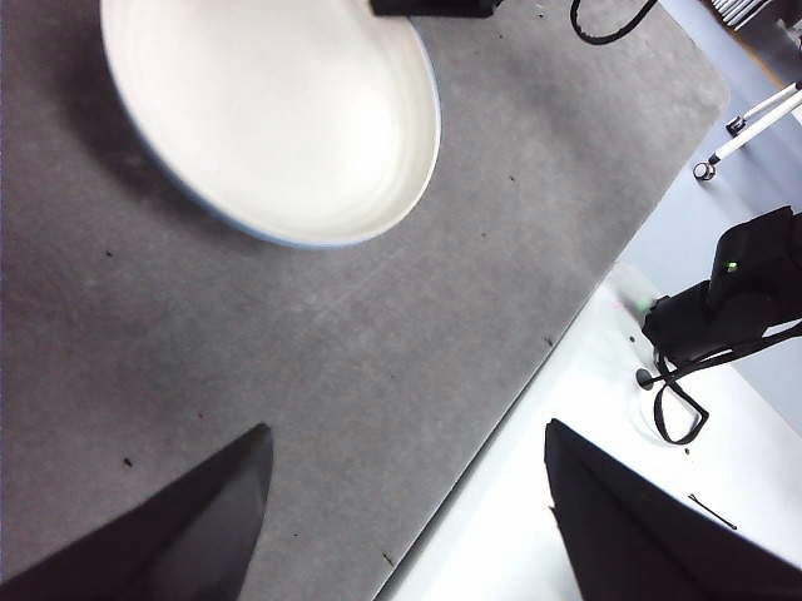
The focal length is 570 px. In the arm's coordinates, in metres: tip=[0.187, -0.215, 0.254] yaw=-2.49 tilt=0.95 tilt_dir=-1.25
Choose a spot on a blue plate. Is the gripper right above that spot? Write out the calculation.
Blue plate: at (298, 242)
Going straight down, the gripper lands at: (239, 552)
Error right in the image ≈ 0.005 m
Error up in the image ≈ 0.178 m
Image right, in the arm's axes = (cos(yaw), sin(yaw)) = (cos(-2.49), sin(-2.49)) = (-0.795, -0.606)
Image up, in the arm's axes = (-sin(yaw), cos(yaw)) = (0.606, -0.795)
Move = error right × image right + error up × image up = 0.005 × (-0.795, -0.606) + 0.178 × (0.606, -0.795) = (0.104, -0.145) m
Goal = tip + move = (0.187, -0.215) + (0.104, -0.145) = (0.291, -0.360) m
Distance to move = √(0.104² + (-0.145)²) = 0.178 m
Lined up (within 0.02 m)? 0.178 ≥ 0.02, so no
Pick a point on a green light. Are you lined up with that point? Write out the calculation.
Green light: at (732, 267)
Going straight down, the gripper lands at: (239, 552)
Error right in the image ≈ 0.353 m
Error up in the image ≈ 0.221 m
Image right, in the arm's axes = (cos(yaw), sin(yaw)) = (cos(-2.49), sin(-2.49)) = (-0.795, -0.606)
Image up, in the arm's axes = (-sin(yaw), cos(yaw)) = (0.606, -0.795)
Move = error right × image right + error up × image up = 0.353 × (-0.795, -0.606) + 0.221 × (0.606, -0.795) = (-0.147, -0.390) m
Goal = tip + move = (0.187, -0.215) + (-0.147, -0.390) = (0.040, -0.605) m
Distance to move = √((-0.147)² + (-0.390)²) = 0.417 m
Lined up (within 0.02 m)? 0.417 ≥ 0.02, so no
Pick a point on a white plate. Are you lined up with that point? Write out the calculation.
White plate: at (271, 114)
Going straight down, the gripper lands at: (239, 552)
Error right in the image ≈ -0.023 m (as if seen from straight overhead; perspective puts the point's pixel right of the landing spot)
Error up in the image ≈ 0.289 m
Image right, in the arm's axes = (cos(yaw), sin(yaw)) = (cos(-2.49), sin(-2.49)) = (-0.795, -0.606)
Image up, in the arm's axes = (-sin(yaw), cos(yaw)) = (0.606, -0.795)
Move = error right × image right + error up × image up = -0.023 × (-0.795, -0.606) + 0.289 × (0.606, -0.795) = (0.193, -0.216) m
Goal = tip + move = (0.187, -0.215) + (0.193, -0.216) = (0.380, -0.431) m
Distance to move = √(0.193² + (-0.216)²) = 0.290 m
Lined up (within 0.02 m)? 0.290 ≥ 0.02, so no
